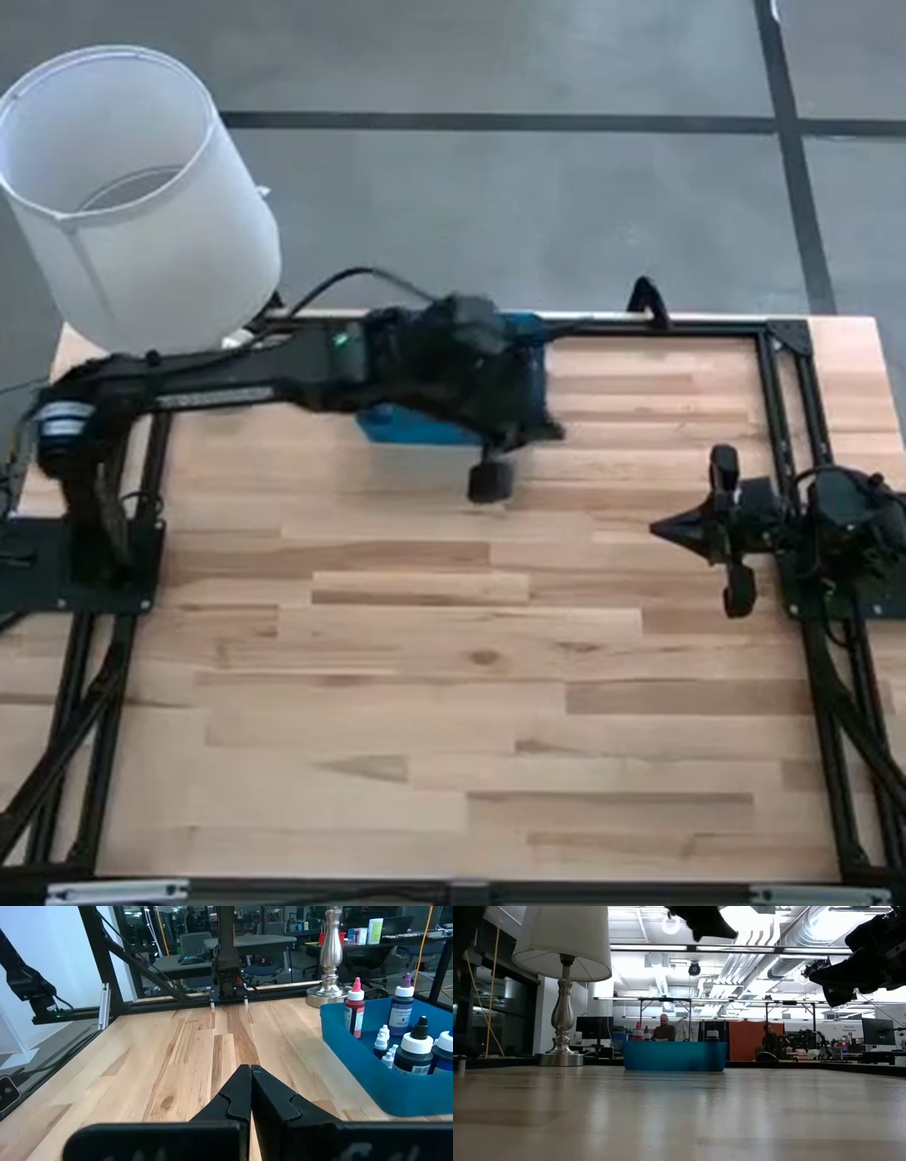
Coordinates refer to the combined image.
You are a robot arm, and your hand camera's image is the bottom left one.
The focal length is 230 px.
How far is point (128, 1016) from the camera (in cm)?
74.0
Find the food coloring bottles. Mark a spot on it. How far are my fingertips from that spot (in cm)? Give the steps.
Where the fingertips would meet: pixel (252, 1073), depth ≈ 10.9 cm
Food coloring bottles: pixel (402, 1006), depth ≈ 42.7 cm
Forward = object depth − fingertip depth = 42.7 − 10.9 = 31.8 cm
Right of the fingertips ≈ 31.5 cm
Down from the fingertips ≈ -7.1 cm
Total distance = √(forward² + right² + down²) = √(31.8² + 31.5² + (-7.1)²) = 45.3 cm
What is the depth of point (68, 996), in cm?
271.5
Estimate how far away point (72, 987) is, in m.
2.761
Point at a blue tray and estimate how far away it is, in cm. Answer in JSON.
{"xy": [367, 1075], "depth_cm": 31.3}
